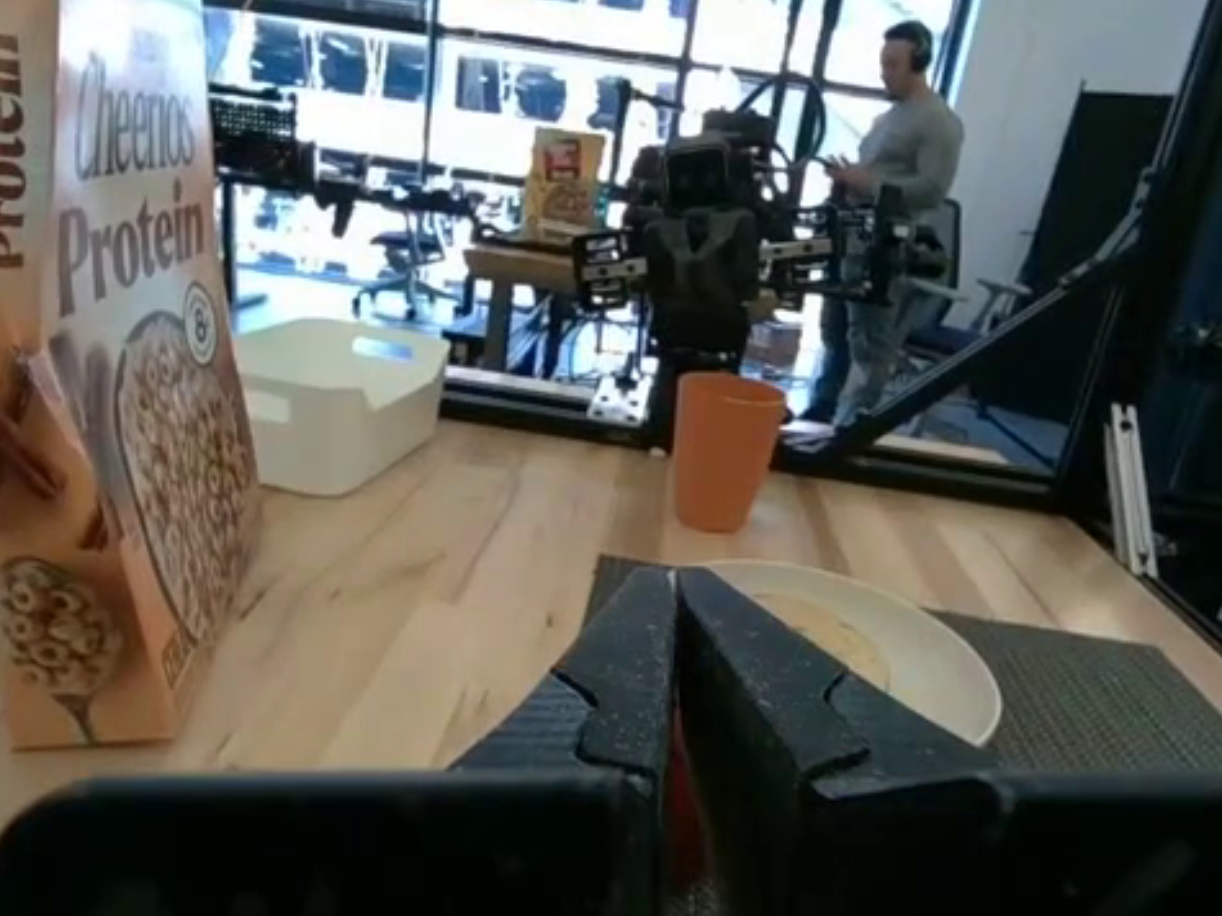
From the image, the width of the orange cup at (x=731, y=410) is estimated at 7 centimeters.
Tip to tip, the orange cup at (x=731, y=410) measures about 12 centimeters.
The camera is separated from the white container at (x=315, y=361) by 70 centimeters.
